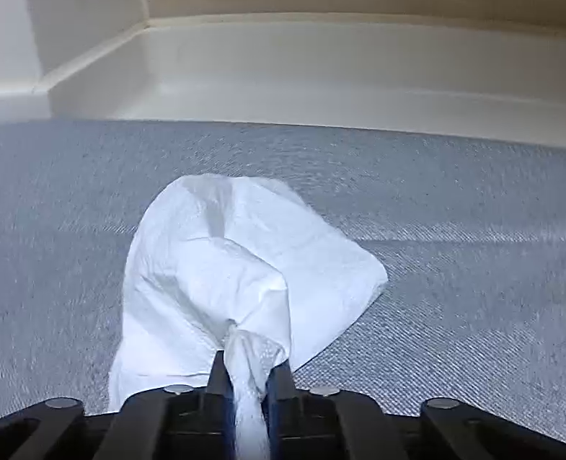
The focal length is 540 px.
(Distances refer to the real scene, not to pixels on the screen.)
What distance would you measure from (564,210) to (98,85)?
306mm

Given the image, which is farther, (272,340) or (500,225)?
(500,225)

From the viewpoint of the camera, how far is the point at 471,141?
0.933 ft

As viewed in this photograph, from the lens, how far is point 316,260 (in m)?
0.167

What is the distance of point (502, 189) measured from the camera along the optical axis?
0.244 metres

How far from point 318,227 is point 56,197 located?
5.65 inches

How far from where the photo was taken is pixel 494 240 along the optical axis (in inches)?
8.40

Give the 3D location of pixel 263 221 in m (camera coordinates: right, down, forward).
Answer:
(-0.006, -0.003, 0.171)

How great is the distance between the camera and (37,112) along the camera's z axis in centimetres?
31.2

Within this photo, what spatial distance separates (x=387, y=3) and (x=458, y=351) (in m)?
0.290

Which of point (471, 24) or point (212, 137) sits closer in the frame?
point (212, 137)

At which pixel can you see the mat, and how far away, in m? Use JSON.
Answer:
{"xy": [512, 277], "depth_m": 0.194}

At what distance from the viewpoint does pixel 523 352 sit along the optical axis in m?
0.164

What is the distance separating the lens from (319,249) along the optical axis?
0.561 ft

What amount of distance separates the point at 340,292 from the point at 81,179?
0.159 meters

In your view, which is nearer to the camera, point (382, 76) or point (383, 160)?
point (383, 160)

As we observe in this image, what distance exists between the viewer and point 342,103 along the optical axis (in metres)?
0.396

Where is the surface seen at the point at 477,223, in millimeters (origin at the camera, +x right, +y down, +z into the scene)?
(85, -3, 224)

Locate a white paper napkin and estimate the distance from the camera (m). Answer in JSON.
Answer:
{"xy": [245, 263], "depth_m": 0.149}
